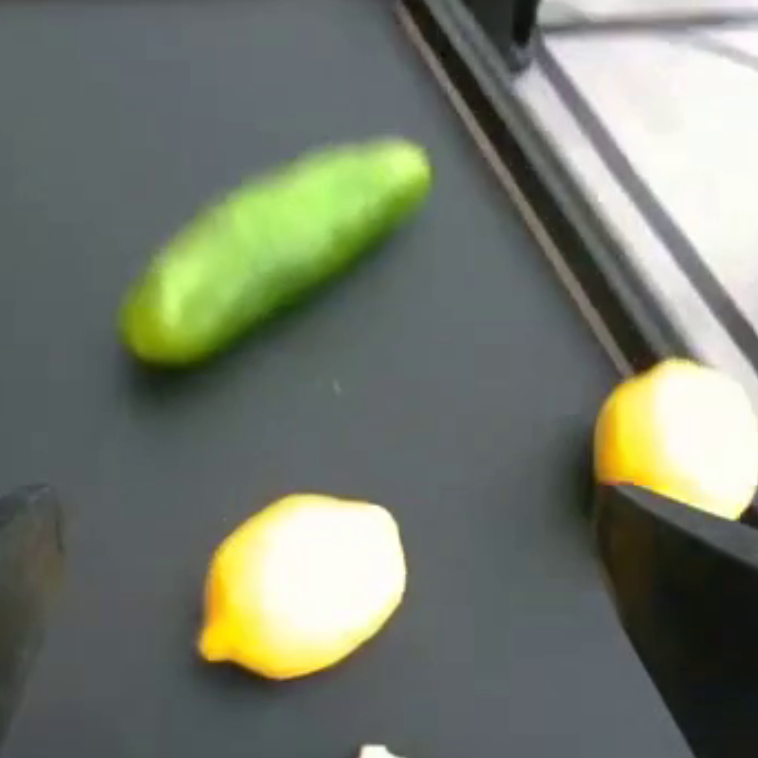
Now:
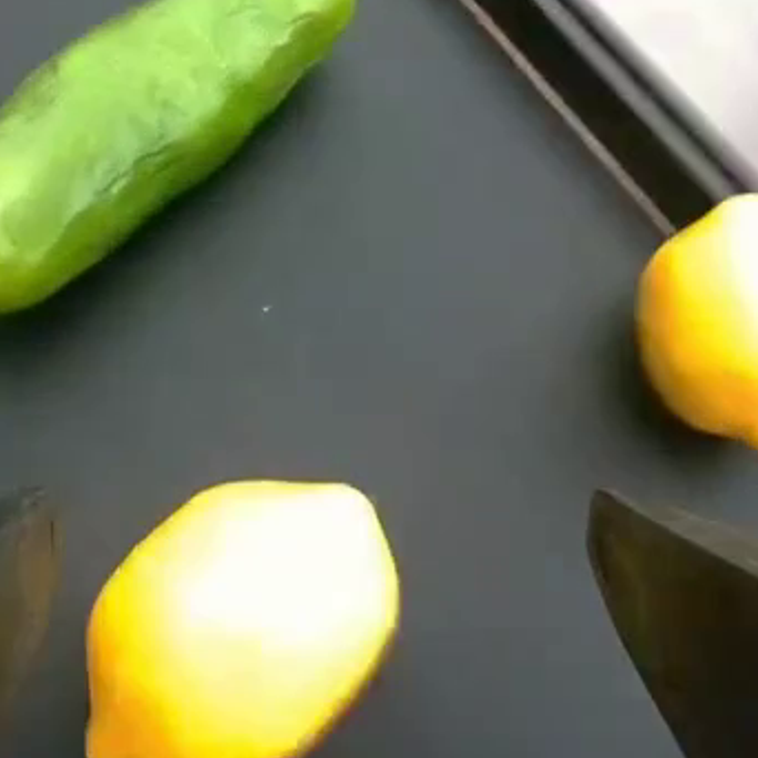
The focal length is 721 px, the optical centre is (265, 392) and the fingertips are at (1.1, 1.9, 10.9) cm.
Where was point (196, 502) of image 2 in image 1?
[280, 502]
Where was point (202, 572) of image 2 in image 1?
[286, 544]
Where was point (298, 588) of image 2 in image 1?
[345, 562]
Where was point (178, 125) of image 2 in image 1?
[298, 253]
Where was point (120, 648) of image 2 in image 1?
[229, 582]
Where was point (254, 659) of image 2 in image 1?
[314, 601]
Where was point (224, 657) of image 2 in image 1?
[296, 597]
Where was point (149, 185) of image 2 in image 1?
[274, 291]
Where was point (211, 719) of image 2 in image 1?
[285, 632]
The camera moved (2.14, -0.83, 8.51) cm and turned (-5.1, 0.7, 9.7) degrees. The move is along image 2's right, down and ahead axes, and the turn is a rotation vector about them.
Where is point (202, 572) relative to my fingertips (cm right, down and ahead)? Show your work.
In image 1: (286, 544)
Lens distortion: small
Without the rotation = (286, 544) rotated by (5.1, -0.7, -9.7) degrees = (297, 473)
Shift in y = 473 - 572 = -99 px
Pixels from centre = 473 - 392 = 81 px
Depth = (focal length · move down - pixels from centre · move ahead) / shift = (721 · (-0.83) - 81 · 8.51) / (-99) = (-598.43 - 689.31) / (-99) = -1287.74 / (-99) = 13.0 cm
Right of the camera = (x - centre x) · depth / focal length = (202 - 265) · 13.0 / 721 = -1.1 cm
Down from the camera = (y - centre y) · depth / focal length = (572 - 392) · 13.0 / 721 = 3.2 cm
Offset = (right, down, depth) - fingertips = (-1.1, 3.2, 13.0) - (1.1, 1.9, 10.9) = (-2.2, 1.3, 2.1) cm
Between the fingers? no
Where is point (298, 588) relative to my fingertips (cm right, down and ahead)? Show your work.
In image 1: (345, 562)
Lens distortion: small
Without the rotation = (345, 562) rotated by (5.1, -0.7, -9.7) degrees = (357, 481)
Shift in y = 481 - 588 = -107 px
Pixels from centre = 481 - 392 = 89 px
Depth = (focal length · move down - pixels from centre · move ahead) / shift = (721 · (-0.83) - 89 · 8.51) / (-107) = (-598.43 - 757.39) / (-107) = -1355.82 / (-107) = 12.7 cm
Right of the camera = (x - centre x) · depth / focal length = (298 - 265) · 12.7 / 721 = 0.6 cm
Down from the camera = (y - centre y) · depth / focal length = (588 - 392) · 12.7 / 721 = 3.5 cm
Offset = (right, down, depth) - fingertips = (0.6, 3.5, 12.7) - (1.1, 1.9, 10.9) = (-0.5, 1.6, 1.8) cm
Between the fingers? no
